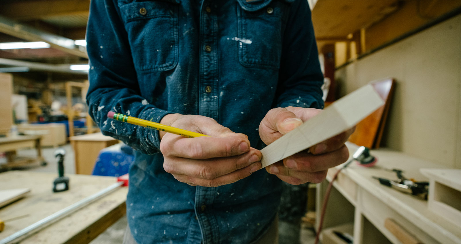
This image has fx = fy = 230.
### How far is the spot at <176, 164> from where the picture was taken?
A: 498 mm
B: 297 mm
B

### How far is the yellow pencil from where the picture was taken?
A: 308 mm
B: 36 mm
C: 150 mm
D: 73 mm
A

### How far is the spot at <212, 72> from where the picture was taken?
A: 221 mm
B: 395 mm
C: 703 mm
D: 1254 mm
B

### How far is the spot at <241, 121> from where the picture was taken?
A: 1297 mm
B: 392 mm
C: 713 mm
B

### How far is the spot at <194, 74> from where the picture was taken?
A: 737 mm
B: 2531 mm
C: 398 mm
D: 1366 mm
C

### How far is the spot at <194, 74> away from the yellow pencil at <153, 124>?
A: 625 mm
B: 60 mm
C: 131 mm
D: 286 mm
C

